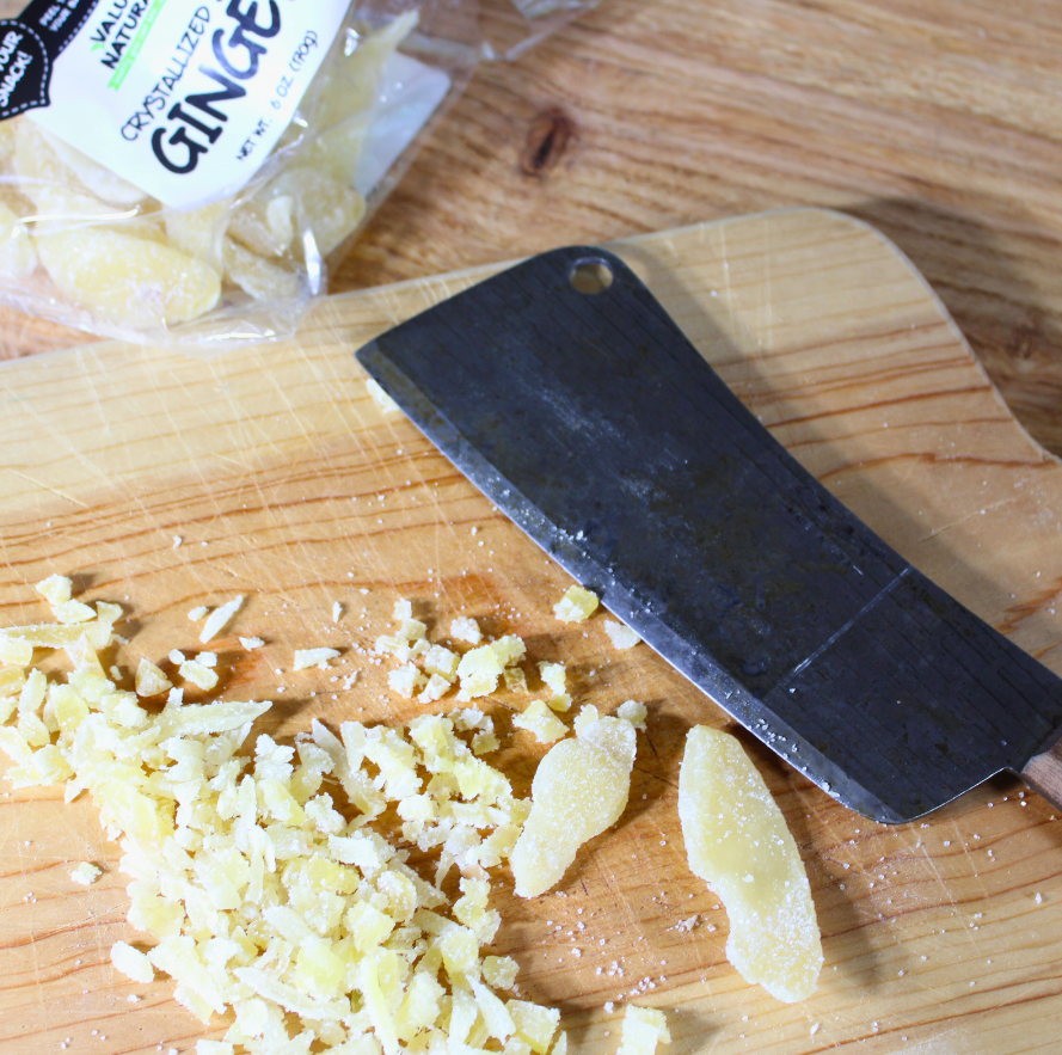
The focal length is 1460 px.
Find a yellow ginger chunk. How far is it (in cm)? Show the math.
Pixel: (748, 864)
Edges: (698, 728), (798, 998)
Apparent size = sqrt((798 - 698)**2 + (998 - 728)**2) = 288 px
Real size ~ 6.1 cm
Distance = focal length * real size / apparent size = 1460 * 6.1 / 288 = 30.9 cm
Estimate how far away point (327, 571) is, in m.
0.34
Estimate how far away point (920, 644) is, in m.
0.32
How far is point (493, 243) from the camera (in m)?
0.38
